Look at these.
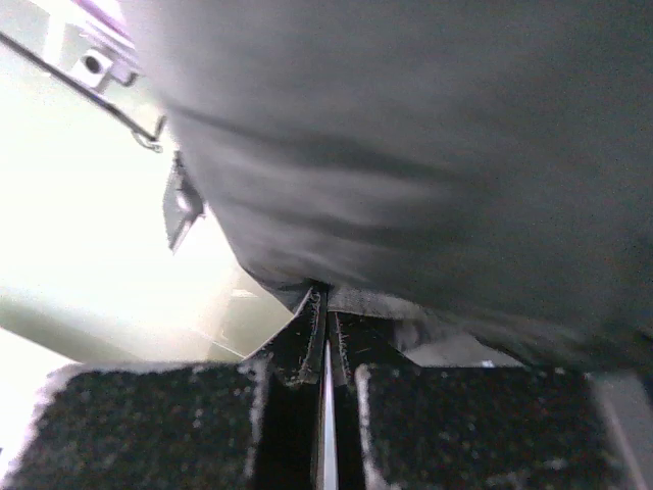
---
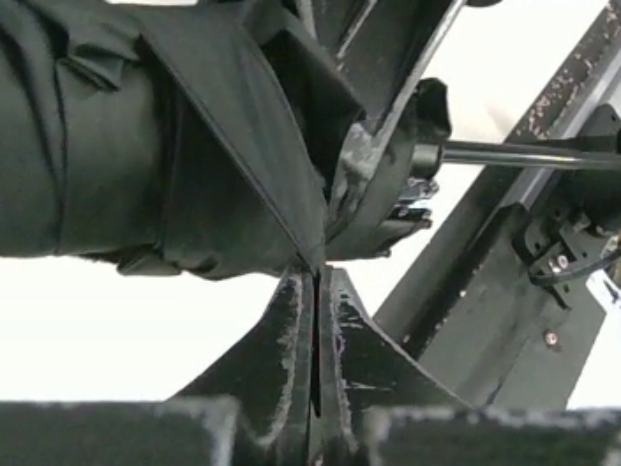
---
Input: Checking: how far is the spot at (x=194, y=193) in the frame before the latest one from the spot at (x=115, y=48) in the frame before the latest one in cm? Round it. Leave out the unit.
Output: 25
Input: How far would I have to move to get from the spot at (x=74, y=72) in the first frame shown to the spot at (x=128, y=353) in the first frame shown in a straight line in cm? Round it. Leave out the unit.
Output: 146
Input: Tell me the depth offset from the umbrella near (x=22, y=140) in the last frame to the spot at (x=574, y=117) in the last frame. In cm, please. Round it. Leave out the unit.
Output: 43
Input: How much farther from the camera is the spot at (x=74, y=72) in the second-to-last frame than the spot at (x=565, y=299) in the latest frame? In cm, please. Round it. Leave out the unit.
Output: 12
